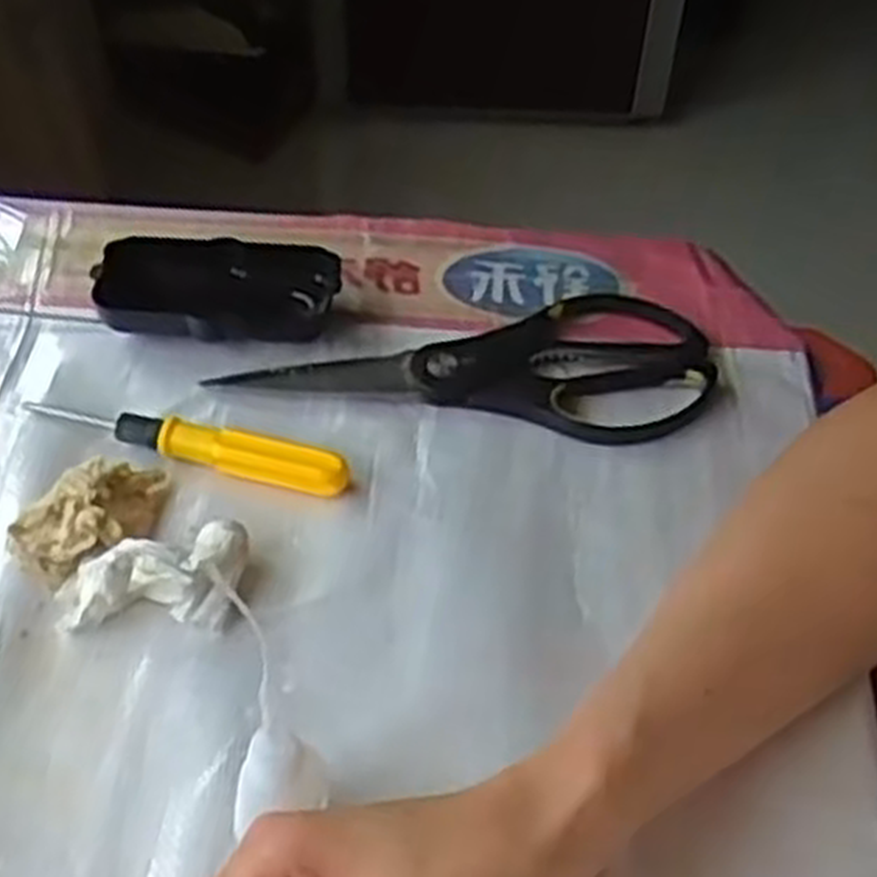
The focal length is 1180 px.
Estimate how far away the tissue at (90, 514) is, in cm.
47.0
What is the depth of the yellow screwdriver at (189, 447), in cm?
50.3
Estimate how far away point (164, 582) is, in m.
0.44
